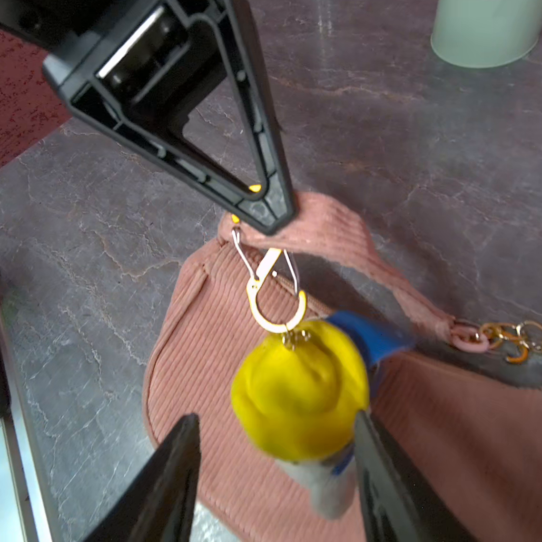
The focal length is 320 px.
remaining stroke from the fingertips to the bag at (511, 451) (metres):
0.044
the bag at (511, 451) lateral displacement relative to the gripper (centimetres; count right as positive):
12.4
